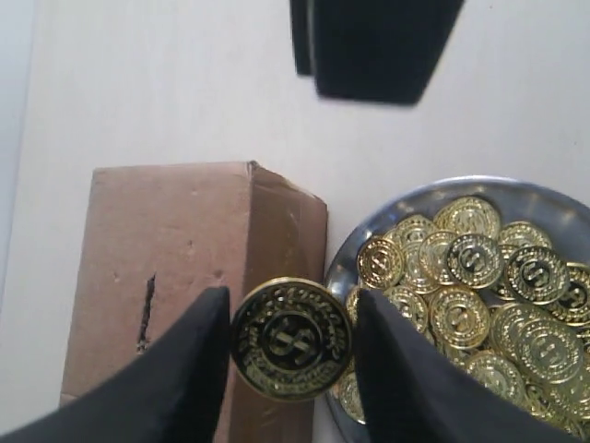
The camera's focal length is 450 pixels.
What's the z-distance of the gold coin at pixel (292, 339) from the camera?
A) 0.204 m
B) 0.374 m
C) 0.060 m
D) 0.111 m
D

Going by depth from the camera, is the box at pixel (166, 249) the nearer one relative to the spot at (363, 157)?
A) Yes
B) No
A

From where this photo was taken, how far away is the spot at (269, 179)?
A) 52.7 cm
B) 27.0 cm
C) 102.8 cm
B

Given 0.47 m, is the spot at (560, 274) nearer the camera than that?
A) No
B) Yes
B

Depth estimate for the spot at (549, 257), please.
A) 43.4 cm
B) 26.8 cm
B

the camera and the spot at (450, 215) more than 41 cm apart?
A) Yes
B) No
B

